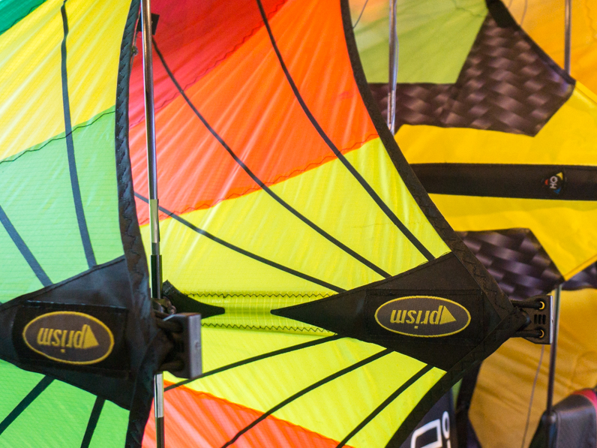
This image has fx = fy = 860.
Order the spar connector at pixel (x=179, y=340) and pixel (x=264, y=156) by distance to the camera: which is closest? spar connector at pixel (x=179, y=340)
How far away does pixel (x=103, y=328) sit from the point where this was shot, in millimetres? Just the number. 653
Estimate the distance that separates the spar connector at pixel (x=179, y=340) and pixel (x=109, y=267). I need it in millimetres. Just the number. 85
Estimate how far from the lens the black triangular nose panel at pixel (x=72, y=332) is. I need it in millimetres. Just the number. 664
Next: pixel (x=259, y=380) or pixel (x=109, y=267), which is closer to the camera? pixel (x=109, y=267)
